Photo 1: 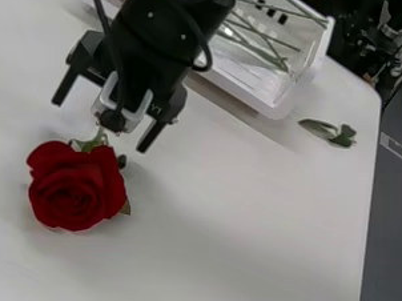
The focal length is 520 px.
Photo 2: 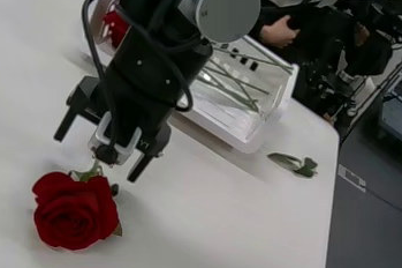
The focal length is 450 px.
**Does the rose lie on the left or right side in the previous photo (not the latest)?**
Left

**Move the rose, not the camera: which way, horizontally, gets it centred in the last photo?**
Right

